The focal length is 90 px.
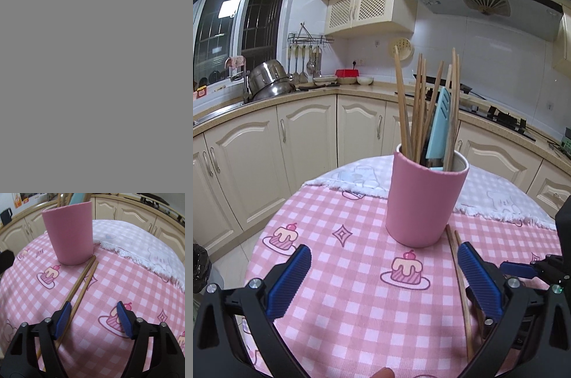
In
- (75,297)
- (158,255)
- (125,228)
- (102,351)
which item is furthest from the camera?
(125,228)

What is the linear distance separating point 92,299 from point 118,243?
0.488 ft

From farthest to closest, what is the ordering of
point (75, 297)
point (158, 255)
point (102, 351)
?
point (158, 255), point (75, 297), point (102, 351)

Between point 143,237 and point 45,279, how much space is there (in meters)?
0.290

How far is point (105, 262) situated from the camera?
0.163 m

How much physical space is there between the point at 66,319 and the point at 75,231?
11.7 centimetres

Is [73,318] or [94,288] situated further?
[94,288]

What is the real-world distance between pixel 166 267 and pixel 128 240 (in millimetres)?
121

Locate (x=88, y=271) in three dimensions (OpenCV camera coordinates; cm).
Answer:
(-0.7, -2.4, 15.3)

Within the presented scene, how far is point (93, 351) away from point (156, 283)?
15.7 centimetres

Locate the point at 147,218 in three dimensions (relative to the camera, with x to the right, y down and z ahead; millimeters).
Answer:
(410, -487, 410)

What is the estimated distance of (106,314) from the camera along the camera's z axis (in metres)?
0.119

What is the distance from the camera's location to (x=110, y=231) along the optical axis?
8.67 inches

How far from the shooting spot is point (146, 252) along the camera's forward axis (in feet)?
0.568

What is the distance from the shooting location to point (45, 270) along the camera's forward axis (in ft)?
0.523

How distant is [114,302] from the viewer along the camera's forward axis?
126mm

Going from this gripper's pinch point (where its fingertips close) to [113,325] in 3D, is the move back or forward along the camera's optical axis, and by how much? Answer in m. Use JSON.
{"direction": "back", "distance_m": 0.021}

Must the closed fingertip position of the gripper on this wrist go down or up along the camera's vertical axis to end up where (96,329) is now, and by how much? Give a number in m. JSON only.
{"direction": "down", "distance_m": 0.030}

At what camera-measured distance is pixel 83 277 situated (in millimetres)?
148

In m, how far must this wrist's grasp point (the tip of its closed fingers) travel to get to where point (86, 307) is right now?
0.014

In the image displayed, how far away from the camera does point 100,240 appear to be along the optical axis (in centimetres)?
19.5

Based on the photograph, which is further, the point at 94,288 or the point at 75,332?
the point at 94,288

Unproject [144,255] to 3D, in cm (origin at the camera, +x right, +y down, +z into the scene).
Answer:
(11.9, -6.6, 16.8)

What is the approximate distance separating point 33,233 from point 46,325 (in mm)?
1087

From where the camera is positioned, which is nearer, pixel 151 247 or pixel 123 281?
pixel 123 281

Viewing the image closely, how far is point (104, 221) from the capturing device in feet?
0.859

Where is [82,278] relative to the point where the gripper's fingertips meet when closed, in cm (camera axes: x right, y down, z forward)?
(-2.0, -4.1, 1.6)
